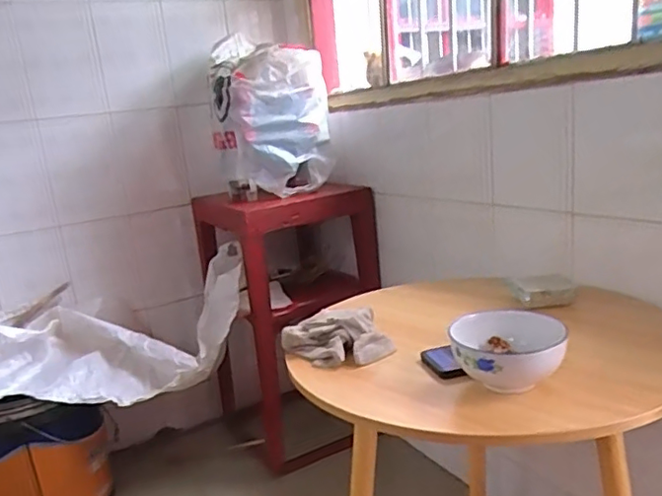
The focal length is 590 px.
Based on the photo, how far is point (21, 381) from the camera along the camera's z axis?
1.49 m

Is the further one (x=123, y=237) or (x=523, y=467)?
(x=123, y=237)

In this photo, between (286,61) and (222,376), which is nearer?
(286,61)

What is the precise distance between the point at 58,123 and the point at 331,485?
1302mm

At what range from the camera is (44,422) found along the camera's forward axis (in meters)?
1.43

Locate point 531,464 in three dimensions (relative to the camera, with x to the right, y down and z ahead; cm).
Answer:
(46.4, 50.6, 136.5)

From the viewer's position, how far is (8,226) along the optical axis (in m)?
1.72

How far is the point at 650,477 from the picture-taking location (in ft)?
3.53

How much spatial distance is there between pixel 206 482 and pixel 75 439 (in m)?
0.39

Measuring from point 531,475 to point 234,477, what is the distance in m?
0.82

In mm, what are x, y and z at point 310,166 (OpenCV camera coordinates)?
(-61, -231, 1685)

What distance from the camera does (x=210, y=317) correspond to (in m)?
1.57

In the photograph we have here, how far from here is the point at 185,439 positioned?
1.98 metres

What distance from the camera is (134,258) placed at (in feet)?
6.24

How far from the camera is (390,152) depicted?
1.68 metres

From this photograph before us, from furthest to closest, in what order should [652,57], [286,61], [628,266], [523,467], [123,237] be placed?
[123,237] > [286,61] > [523,467] > [628,266] > [652,57]

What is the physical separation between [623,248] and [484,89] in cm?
45.1

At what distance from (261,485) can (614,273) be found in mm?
1083

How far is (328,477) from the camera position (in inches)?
63.24

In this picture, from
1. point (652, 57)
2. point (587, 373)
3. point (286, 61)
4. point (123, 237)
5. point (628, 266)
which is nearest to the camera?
point (587, 373)

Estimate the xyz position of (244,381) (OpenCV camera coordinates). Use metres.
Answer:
(-0.310, 0.475, 2.058)

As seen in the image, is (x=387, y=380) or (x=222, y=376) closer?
(x=387, y=380)

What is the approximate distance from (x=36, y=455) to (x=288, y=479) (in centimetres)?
70.7
